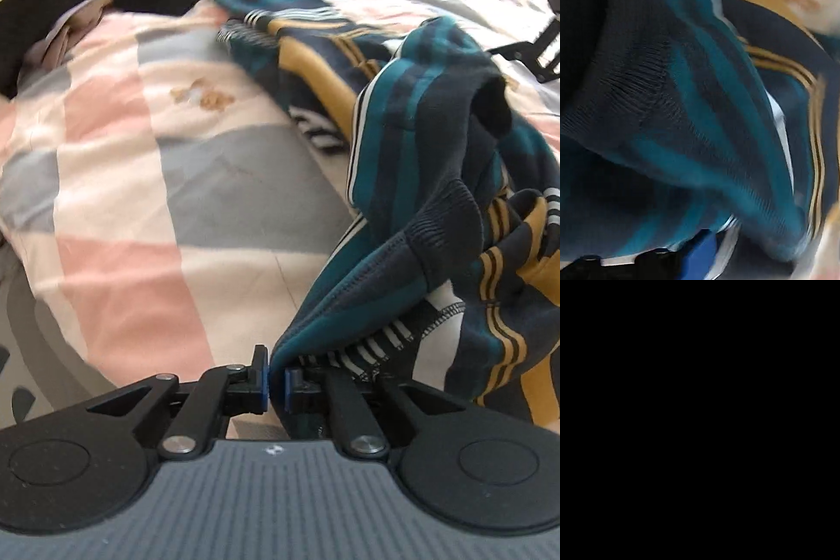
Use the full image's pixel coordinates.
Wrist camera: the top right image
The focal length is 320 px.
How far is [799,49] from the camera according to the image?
0.217 m

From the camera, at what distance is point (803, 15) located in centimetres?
30.1

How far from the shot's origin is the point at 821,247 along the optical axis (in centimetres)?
27.3

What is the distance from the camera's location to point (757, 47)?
0.639ft

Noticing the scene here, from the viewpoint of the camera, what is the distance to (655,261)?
0.090 metres

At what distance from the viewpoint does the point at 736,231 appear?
22.0cm

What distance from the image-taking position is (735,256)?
0.222 meters

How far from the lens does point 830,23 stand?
321 mm

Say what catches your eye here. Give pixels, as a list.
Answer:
- sweater [613,95]
